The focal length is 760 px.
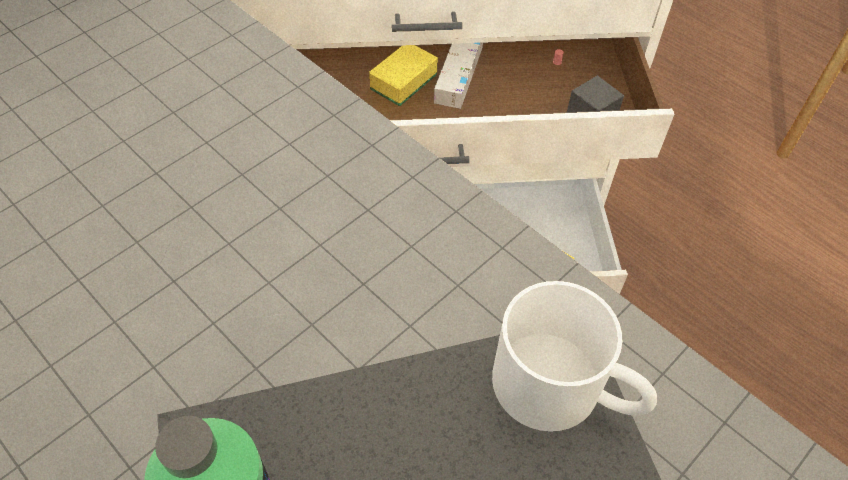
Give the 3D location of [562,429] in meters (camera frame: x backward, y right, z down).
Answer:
(-0.569, 0.103, 0.141)

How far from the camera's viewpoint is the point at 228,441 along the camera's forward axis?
435mm

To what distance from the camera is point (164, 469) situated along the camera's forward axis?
418mm

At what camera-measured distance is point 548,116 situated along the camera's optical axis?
3.768 ft

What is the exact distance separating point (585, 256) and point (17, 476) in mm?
1194

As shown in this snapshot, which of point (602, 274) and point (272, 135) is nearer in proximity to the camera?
point (272, 135)

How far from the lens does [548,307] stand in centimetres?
57.9

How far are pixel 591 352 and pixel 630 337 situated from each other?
0.156 feet

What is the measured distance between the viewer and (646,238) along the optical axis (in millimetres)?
1610

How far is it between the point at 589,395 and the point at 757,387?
1029 mm

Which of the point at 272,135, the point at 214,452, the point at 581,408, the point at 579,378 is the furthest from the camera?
the point at 272,135

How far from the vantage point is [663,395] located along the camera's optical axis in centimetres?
58.9

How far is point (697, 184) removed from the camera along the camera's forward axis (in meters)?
1.701

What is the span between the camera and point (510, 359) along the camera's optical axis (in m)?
0.523

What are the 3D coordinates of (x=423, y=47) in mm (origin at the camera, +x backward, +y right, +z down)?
(-1383, -1, -349)

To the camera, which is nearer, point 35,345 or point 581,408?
point 581,408

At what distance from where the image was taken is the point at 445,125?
1.138m

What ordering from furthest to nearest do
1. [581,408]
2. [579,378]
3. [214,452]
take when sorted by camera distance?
1. [579,378]
2. [581,408]
3. [214,452]

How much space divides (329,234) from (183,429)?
0.944ft

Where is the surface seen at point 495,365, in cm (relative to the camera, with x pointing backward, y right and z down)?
(-57.2, 5.4, 9.4)

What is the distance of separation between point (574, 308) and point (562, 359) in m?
0.051

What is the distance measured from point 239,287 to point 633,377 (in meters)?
0.325
